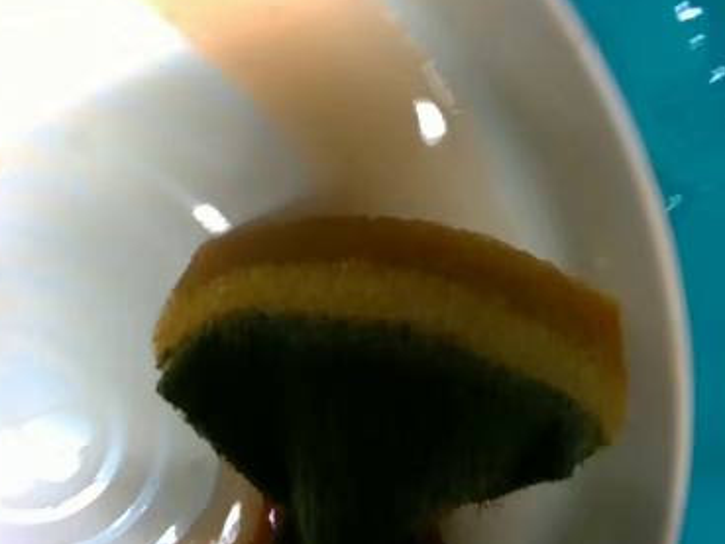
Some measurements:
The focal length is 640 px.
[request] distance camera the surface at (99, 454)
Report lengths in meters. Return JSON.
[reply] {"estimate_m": 0.095}
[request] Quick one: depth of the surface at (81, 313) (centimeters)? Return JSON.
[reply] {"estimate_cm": 9.1}
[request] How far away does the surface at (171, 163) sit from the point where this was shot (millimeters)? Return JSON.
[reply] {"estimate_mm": 89}
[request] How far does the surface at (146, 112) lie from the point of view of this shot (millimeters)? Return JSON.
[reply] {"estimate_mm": 88}
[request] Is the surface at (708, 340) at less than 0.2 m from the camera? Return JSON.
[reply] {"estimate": true}
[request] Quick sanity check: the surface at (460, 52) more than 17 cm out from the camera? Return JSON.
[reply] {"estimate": false}
